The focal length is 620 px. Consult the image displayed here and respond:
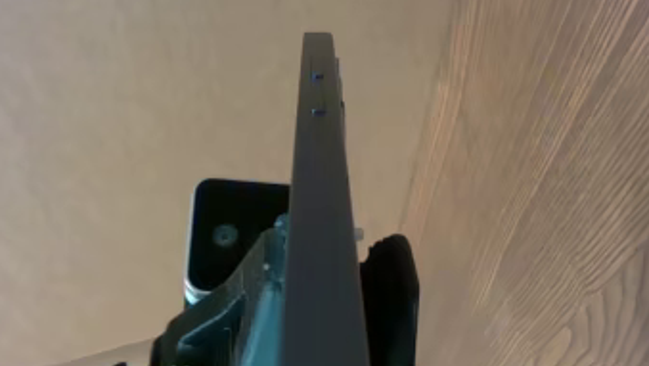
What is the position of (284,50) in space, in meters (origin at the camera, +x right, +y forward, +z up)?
(-0.032, 0.507, 0.106)

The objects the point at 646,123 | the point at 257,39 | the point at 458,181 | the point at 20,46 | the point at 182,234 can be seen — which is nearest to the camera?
the point at 646,123

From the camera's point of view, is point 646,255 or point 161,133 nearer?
point 646,255

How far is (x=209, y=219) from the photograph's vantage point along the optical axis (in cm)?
21.2

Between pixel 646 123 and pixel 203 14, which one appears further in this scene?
pixel 203 14

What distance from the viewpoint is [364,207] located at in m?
0.746

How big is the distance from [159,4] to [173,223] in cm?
27.7

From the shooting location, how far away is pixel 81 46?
1.462 ft

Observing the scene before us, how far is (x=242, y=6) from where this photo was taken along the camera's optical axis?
460 millimetres

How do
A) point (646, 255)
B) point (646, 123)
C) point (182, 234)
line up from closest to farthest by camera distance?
point (646, 123) < point (646, 255) < point (182, 234)

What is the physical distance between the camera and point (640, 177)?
1.167 ft

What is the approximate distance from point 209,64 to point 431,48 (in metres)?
0.197

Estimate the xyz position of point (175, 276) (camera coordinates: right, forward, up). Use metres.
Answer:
(-0.179, 0.748, -0.113)

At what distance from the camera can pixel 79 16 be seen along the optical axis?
16.76 inches

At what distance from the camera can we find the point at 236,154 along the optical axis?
59.6 centimetres

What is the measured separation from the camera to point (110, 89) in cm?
48.4

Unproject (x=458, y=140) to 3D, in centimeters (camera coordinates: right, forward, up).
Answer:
(12.5, 58.1, 3.9)

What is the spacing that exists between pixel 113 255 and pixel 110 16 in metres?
0.314

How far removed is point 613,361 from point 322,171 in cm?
39.7

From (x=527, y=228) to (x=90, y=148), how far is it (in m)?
0.369

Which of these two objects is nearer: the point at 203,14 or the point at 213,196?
the point at 213,196

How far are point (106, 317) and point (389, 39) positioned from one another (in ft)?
1.641

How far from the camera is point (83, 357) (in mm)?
848
